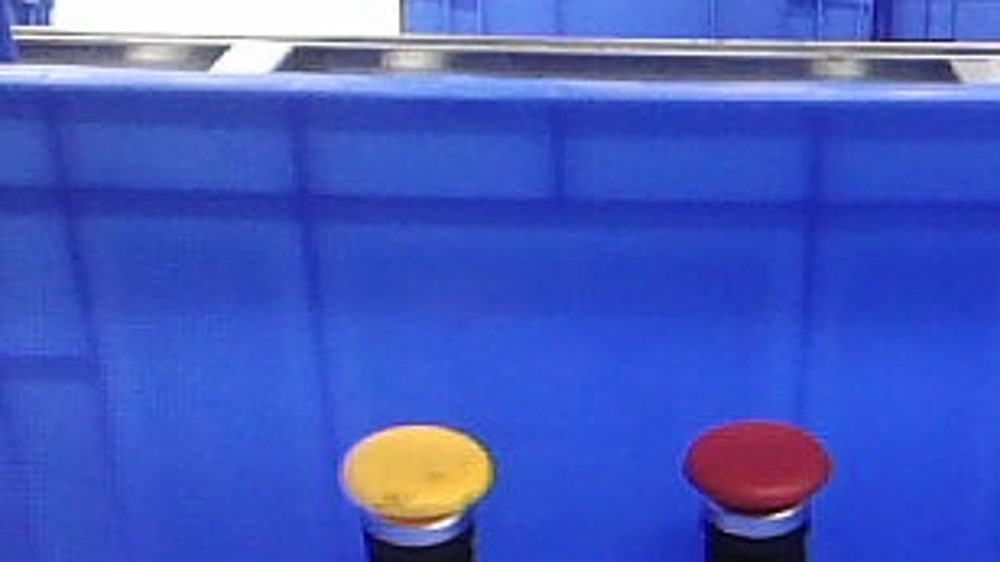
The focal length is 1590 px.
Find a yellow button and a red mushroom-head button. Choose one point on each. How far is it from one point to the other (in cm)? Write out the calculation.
Yellow button: at (407, 472), depth: about 39.9 cm
Red mushroom-head button: at (754, 466), depth: about 40.7 cm
Gap in the image plane: about 8.8 cm
Depth gap = 40.7 - 39.9 = 0.8 cm
Total distance = sqrt(gap in the image plane^2 + depth gap^2) = sqrt(8.8^2 + 0.8^2) = 8.8 cm
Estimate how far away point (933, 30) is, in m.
1.477
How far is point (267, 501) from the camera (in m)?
0.467
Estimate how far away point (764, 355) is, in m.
0.443
